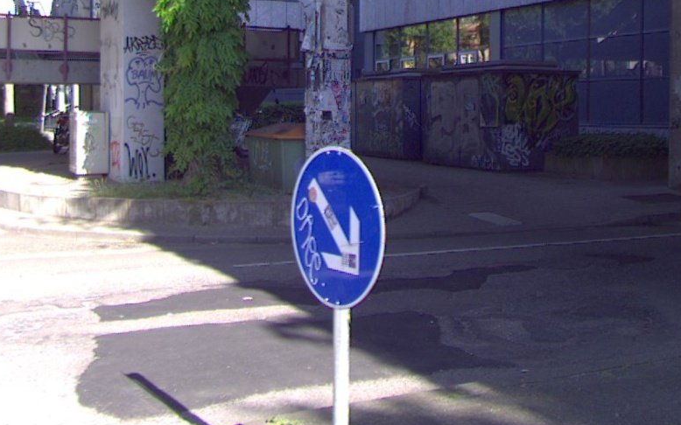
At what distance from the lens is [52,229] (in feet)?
36.4

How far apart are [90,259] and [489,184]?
27.0 feet

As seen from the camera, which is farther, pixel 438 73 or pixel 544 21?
pixel 544 21

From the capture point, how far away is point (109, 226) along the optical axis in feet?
35.8

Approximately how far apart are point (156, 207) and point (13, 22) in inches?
277

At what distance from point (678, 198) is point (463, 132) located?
17.4 feet

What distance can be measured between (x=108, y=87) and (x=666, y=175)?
10187 millimetres

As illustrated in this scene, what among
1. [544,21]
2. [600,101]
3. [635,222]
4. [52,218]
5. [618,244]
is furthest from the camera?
[544,21]

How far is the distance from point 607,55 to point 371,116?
608 centimetres

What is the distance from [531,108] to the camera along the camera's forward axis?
18.0 m

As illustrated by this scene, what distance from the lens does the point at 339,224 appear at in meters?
3.23

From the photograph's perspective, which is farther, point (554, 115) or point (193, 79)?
point (554, 115)

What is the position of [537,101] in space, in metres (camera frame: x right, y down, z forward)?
(4.14, -2.26, 18.09)

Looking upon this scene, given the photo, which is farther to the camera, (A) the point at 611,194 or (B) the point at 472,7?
(B) the point at 472,7

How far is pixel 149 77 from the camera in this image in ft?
45.2

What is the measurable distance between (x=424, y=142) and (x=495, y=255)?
10772 mm

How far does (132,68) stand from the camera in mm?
13622

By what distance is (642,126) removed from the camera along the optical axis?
2023 centimetres

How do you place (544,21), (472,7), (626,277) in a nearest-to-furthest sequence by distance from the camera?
(626,277) < (544,21) < (472,7)

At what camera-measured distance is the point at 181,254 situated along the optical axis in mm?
9333

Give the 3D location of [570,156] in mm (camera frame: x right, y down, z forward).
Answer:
(4617, -1108, 17464)

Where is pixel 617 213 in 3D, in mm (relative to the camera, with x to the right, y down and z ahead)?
(4291, -4, 13608)

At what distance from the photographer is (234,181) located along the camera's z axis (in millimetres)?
12184
